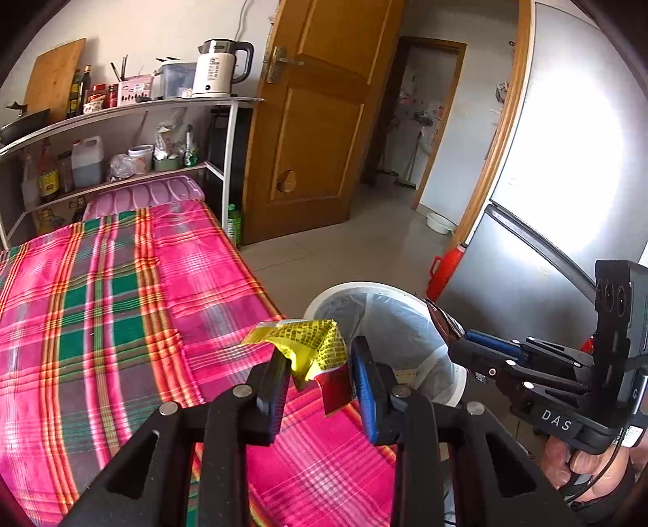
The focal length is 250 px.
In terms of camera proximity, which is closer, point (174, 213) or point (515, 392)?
point (515, 392)

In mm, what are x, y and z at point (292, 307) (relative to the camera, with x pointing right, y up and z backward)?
(-112, -113, -989)

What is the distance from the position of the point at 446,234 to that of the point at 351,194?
3.671ft

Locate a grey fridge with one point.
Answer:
(567,202)

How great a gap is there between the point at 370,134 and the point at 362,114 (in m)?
0.169

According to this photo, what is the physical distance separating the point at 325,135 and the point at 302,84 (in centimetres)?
32.1

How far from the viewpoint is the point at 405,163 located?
321.7cm

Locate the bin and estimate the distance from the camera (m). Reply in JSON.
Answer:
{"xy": [335, 292], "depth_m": 0.365}

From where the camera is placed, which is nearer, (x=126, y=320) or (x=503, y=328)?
(x=126, y=320)

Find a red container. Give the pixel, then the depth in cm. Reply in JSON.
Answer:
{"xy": [445, 267], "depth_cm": 108.4}

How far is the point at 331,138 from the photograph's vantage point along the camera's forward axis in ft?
3.860

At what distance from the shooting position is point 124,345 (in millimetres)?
173

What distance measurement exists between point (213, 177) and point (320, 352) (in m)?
1.204

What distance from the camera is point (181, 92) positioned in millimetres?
677

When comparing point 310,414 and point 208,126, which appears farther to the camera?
point 208,126

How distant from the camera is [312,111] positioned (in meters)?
0.992

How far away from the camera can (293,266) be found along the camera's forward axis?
47.03 inches

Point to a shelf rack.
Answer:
[121,142]

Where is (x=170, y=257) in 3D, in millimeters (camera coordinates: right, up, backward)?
(-195, 28, -282)

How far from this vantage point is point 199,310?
0.749ft

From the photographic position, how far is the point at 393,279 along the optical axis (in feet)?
4.286

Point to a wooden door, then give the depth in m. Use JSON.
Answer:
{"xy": [316, 121], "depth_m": 1.043}

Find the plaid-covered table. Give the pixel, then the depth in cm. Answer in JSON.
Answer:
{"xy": [121, 307], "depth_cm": 20.2}
